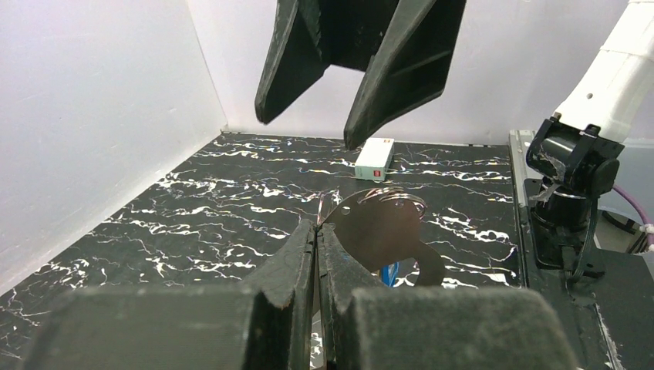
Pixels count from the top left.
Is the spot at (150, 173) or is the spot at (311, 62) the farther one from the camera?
The spot at (150, 173)
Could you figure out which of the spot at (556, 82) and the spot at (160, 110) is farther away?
The spot at (160, 110)
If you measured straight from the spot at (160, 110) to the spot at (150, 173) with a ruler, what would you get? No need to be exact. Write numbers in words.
One hundred forty-five millimetres
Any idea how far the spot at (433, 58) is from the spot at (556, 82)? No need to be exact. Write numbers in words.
Six hundred nine millimetres
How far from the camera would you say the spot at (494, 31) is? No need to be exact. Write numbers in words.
Six hundred nine millimetres
